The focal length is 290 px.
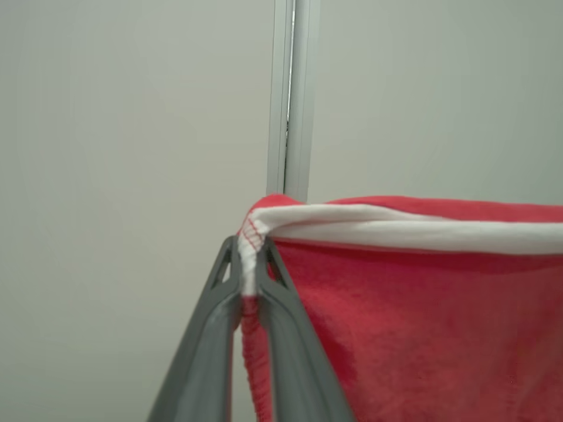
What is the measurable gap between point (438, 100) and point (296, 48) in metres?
0.253

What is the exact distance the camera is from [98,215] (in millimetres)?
369

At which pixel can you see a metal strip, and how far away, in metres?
(290,94), 0.458 metres

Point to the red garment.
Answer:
(436, 327)

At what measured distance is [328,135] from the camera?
482 millimetres

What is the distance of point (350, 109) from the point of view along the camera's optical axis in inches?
19.05

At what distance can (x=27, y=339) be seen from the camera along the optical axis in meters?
0.348

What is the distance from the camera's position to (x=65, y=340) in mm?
367

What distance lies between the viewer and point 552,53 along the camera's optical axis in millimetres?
526

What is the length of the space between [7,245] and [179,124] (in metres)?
0.275

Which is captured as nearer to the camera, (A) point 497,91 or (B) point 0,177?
(B) point 0,177

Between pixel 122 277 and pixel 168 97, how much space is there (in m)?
0.262

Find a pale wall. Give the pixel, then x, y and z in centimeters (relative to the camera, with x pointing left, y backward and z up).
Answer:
[54,147], at (28.8, -34.0, 8.2)

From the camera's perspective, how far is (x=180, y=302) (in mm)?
427

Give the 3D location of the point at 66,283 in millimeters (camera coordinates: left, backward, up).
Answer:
(294, -361, -99)

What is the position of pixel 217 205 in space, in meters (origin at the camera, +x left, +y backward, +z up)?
(0.097, -0.432, 0.008)

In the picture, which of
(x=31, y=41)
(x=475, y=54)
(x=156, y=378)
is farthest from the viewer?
(x=475, y=54)

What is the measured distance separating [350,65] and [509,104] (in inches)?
11.62

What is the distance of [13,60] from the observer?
31.1 centimetres

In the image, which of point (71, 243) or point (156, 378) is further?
point (156, 378)
